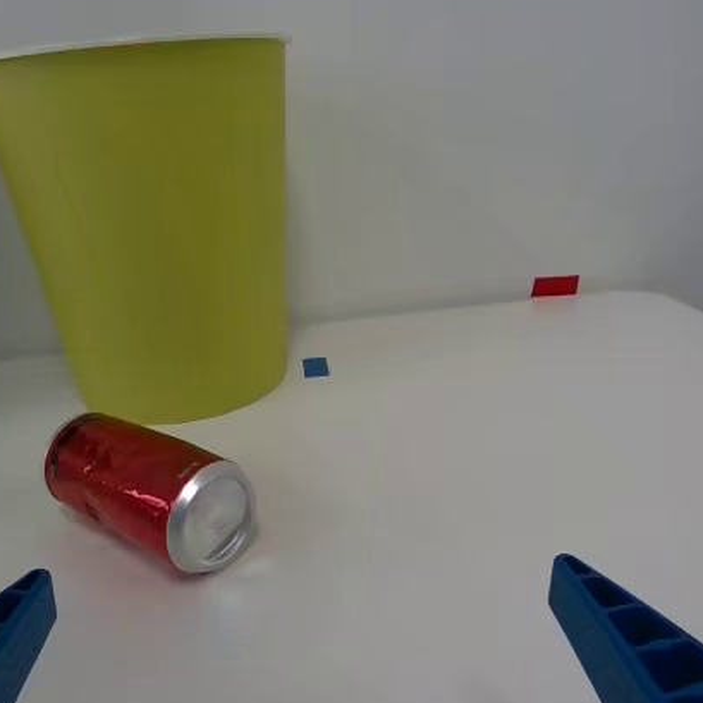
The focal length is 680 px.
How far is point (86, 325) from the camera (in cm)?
43.2
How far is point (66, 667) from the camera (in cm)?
26.3
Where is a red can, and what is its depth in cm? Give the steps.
Position in the image: (153, 492)
Endpoints: (125, 542), (176, 439)
Size in pixels = sqrt((176 - 125)**2 + (542 - 439)**2) = 115 px
Physical size ~ 5.3 cm
Distance from the camera = focal length * physical size / size in pixels = 680 * 5.3 / 115 = 31.3 cm
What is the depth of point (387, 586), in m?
0.29
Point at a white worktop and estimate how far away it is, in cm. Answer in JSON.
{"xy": [408, 660], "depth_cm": 25.2}
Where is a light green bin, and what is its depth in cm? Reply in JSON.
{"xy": [143, 224], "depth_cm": 39.1}
